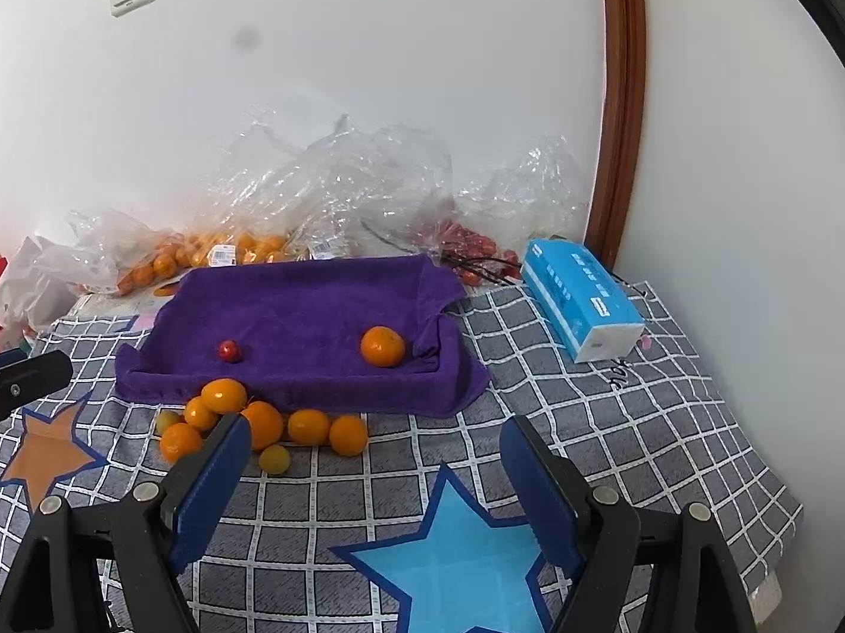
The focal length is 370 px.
Query: After rotating the image 180 degrees, is the blue tissue pack on the right or left of the small red fruit at (227, 349)?
Result: left
Query: In a 1x2 grid whose cells are indexed by increasing x, which cell contains the small red fruit at (227, 349), column 0 or column 1?
Result: column 0
Query: Cropping steadily from the left border, which object starts losing pixels first: the orange at (383, 347) or the blue tissue pack?
Result: the orange
Query: Suppose the blue tissue pack exactly fills one box and the orange at (383, 347) exactly fills another. Which box holds the blue tissue pack, the bigger box or the smaller box?
Result: the bigger box
Query: Which one would be too big for the other's tight-fitting case, the blue tissue pack or the orange at (383, 347)?
Result: the blue tissue pack
